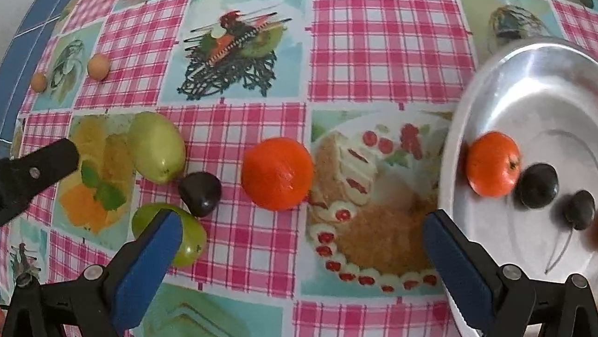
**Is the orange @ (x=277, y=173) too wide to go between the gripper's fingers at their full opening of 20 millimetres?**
yes

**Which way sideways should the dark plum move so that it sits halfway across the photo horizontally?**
right

